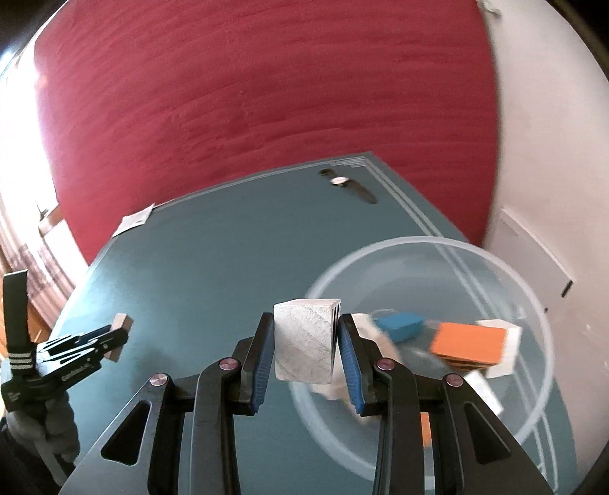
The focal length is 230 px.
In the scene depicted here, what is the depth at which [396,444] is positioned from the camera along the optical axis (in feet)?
0.133

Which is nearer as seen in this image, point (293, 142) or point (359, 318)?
point (359, 318)

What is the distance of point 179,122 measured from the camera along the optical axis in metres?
0.479

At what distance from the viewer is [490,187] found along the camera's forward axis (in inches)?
24.32

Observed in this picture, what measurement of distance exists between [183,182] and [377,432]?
690 mm

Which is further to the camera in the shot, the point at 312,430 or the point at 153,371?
the point at 153,371

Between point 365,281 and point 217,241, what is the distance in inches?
9.70

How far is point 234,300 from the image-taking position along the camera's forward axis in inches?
9.96

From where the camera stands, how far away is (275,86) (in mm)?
452

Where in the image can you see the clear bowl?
(533,305)

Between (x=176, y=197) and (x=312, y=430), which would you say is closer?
(x=312, y=430)

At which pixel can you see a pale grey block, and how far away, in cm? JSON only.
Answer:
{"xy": [305, 339], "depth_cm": 10.8}

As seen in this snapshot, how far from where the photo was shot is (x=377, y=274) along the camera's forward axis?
0.225m

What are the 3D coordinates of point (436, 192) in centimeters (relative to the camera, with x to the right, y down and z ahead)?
(40.7, -20.5, 63.1)

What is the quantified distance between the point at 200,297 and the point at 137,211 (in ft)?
1.880

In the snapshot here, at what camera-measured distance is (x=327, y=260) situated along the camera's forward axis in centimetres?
27.4

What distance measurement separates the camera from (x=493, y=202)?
0.655 m

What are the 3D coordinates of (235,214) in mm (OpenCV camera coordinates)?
(-130, -80, 417)

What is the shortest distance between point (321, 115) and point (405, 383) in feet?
1.936
